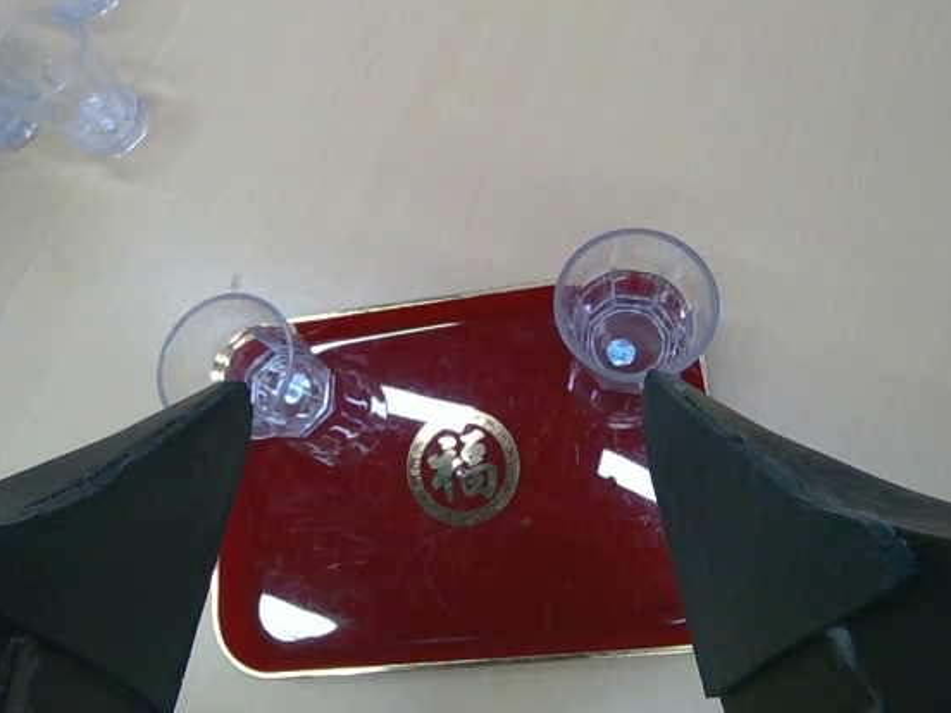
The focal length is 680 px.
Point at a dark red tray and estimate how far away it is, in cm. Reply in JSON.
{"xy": [352, 570], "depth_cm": 32.4}
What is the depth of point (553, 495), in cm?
31.9
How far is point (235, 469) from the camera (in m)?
0.139
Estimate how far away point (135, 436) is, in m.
0.107
